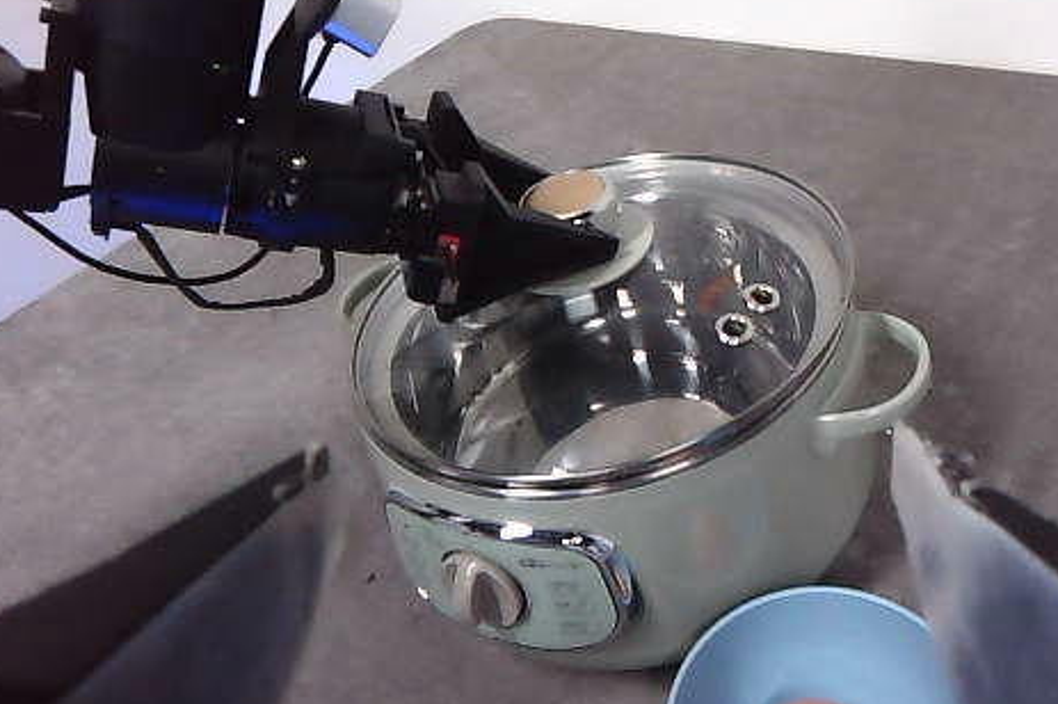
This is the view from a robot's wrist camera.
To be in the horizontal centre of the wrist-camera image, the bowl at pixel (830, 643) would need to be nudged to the left.
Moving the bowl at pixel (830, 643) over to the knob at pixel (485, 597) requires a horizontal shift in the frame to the left.
